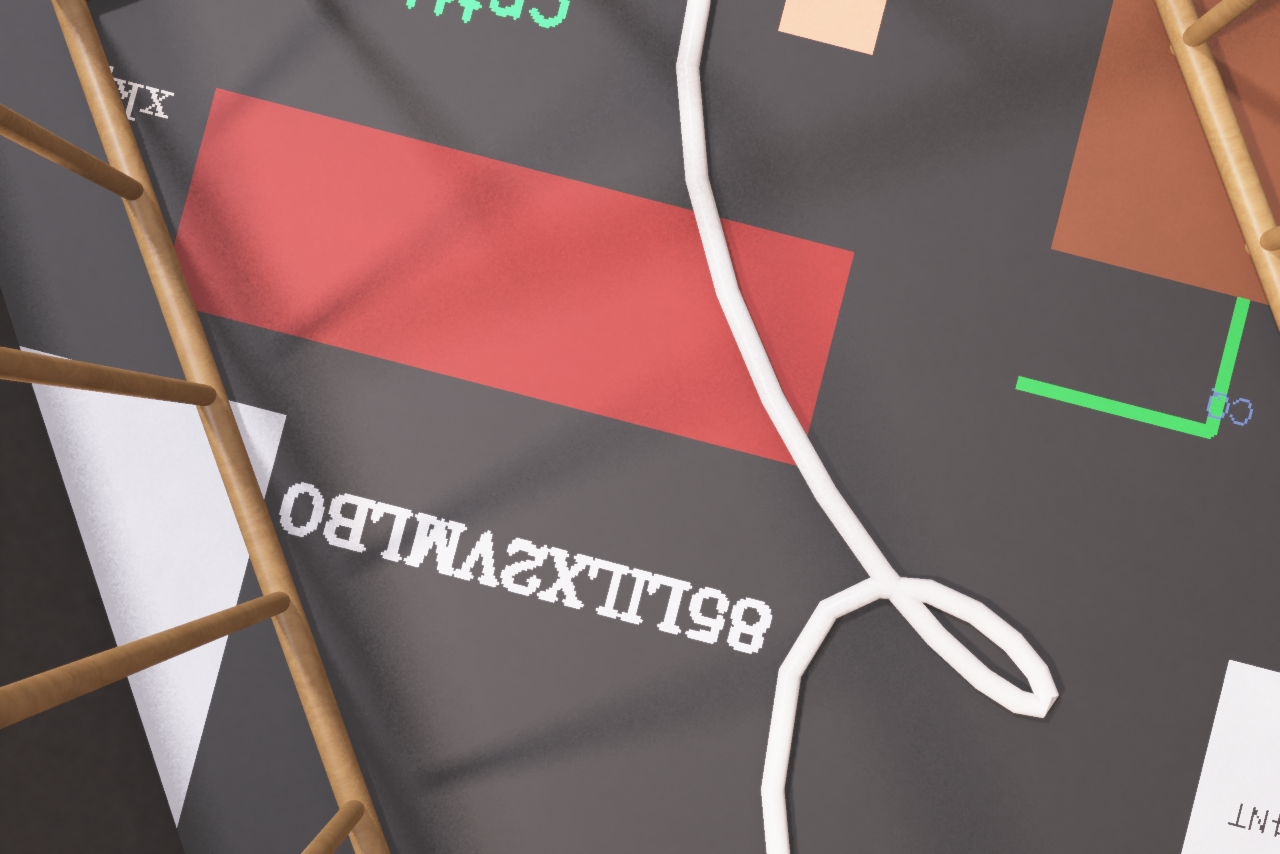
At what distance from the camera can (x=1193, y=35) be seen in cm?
31.7

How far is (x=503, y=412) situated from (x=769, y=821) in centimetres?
11.0

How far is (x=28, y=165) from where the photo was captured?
1.083 ft

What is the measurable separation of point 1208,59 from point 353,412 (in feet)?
0.687

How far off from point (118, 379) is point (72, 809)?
0.086 m

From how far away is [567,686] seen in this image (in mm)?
327

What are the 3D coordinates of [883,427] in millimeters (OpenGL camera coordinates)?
(56, 0, -328)

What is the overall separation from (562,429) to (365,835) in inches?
3.96

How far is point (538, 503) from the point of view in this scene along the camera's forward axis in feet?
1.076

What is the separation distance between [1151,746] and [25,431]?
26.2 centimetres

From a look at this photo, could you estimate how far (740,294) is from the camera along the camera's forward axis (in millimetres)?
325

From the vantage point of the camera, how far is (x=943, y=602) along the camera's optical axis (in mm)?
322

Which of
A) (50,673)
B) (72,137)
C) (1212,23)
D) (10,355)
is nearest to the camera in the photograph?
(50,673)

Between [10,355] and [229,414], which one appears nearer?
[10,355]

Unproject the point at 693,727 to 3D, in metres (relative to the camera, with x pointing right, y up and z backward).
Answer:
(0.012, -0.069, -0.327)

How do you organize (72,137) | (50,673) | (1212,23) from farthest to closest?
(72,137), (1212,23), (50,673)

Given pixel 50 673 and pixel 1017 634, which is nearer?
pixel 50 673

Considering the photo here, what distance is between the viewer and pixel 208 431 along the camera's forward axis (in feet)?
1.052

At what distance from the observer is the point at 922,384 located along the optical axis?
329 mm

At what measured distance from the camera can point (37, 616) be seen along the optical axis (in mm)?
291

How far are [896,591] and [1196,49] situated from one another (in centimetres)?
13.9

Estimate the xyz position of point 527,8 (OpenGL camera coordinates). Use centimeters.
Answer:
(-2.6, 9.7, -33.1)

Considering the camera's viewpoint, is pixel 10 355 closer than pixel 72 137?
Yes
